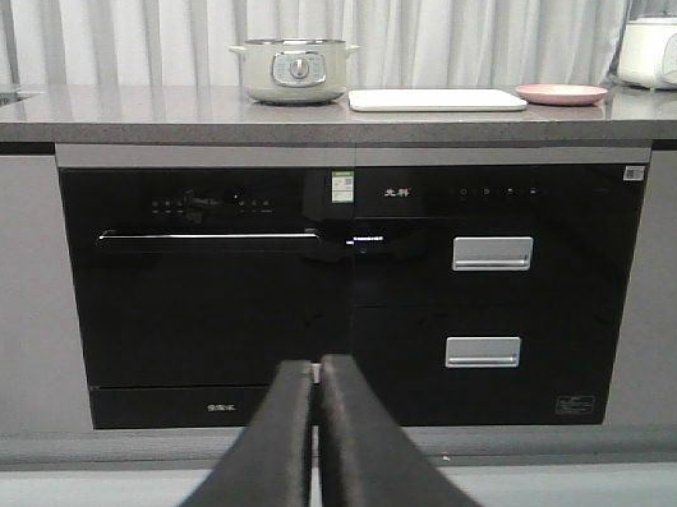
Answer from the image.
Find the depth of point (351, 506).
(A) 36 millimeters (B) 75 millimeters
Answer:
B
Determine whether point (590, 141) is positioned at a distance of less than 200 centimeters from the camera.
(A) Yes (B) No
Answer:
A
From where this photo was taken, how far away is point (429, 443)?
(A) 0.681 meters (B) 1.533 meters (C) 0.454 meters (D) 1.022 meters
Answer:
B
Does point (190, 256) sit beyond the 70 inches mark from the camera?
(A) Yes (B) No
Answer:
B
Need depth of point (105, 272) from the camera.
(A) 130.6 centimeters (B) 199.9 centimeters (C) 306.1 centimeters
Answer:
A
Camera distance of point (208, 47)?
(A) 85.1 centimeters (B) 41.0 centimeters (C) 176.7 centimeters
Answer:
C
